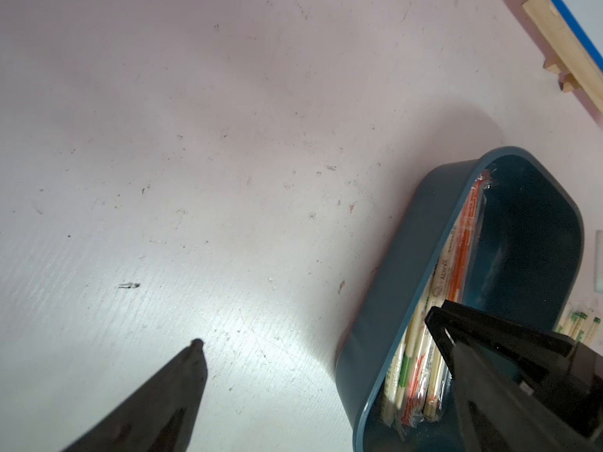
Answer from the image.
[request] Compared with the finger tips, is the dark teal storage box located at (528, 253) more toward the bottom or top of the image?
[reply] top
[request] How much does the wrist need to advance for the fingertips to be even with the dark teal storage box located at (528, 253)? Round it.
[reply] roughly 0.17 m
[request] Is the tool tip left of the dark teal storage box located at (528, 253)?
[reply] yes
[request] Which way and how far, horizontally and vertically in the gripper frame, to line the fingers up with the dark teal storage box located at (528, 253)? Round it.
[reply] 0.21 m right, then 0.07 m down
